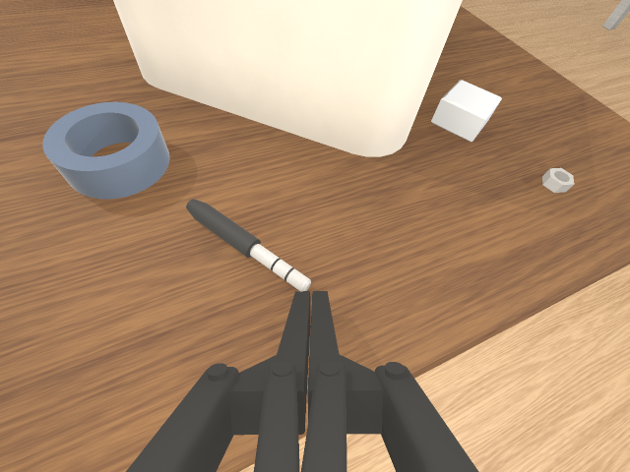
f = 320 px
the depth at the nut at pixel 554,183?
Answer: That's 17.9 cm.
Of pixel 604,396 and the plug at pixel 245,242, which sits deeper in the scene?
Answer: It would be pixel 604,396.
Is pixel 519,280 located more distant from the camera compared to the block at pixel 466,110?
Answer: No
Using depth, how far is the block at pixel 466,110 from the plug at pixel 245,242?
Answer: ~15.2 cm
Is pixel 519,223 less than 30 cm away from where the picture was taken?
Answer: Yes
